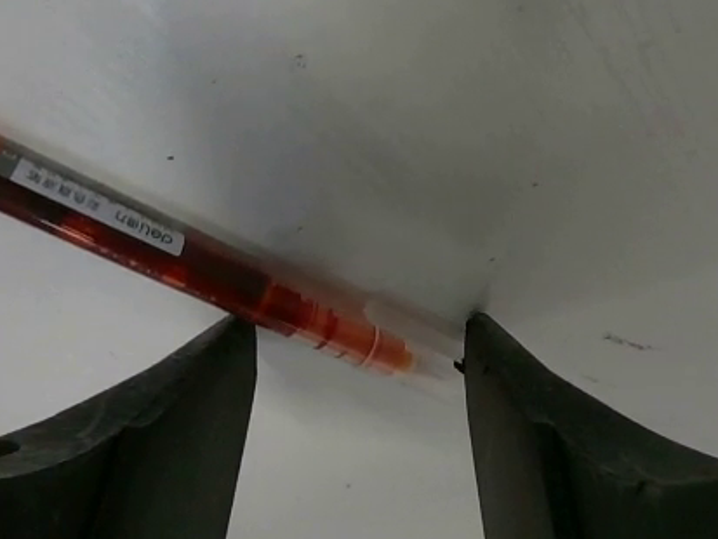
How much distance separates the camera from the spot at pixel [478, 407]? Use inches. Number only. 4.9
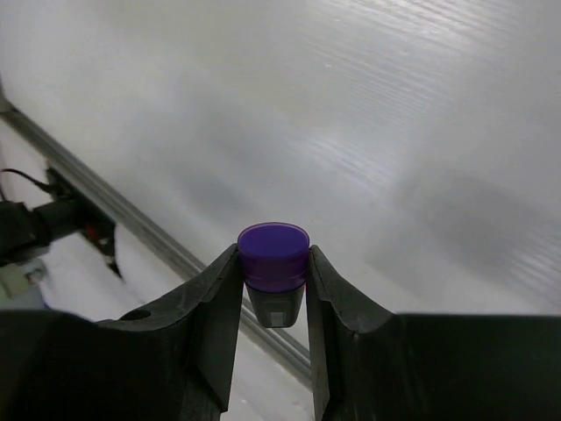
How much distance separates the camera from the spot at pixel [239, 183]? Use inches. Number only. 13.2
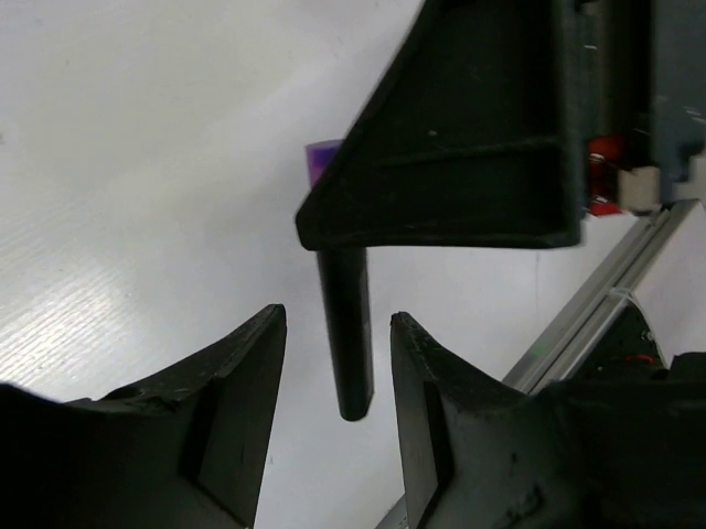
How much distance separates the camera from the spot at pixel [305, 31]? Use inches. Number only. 13.0
